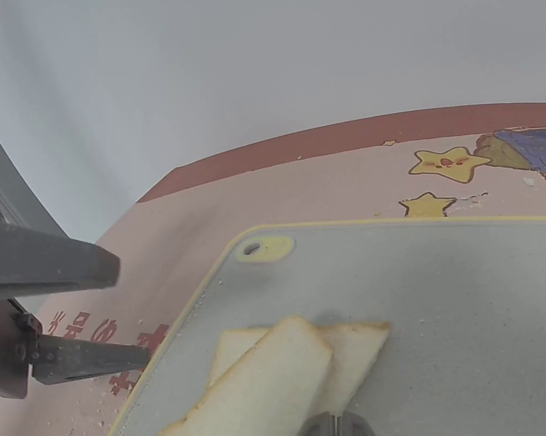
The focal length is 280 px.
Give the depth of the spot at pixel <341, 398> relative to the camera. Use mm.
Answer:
The spot at pixel <341, 398> sits about 85 mm away.
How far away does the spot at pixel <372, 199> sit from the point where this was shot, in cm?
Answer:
It's roughly 19.1 cm from the lens.
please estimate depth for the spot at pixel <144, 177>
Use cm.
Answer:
62.5 cm from the camera.
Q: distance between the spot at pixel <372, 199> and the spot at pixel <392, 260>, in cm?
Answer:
They're about 6.9 cm apart.
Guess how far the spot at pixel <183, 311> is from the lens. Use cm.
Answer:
Roughly 17.3 cm.
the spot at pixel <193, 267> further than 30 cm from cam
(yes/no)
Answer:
no
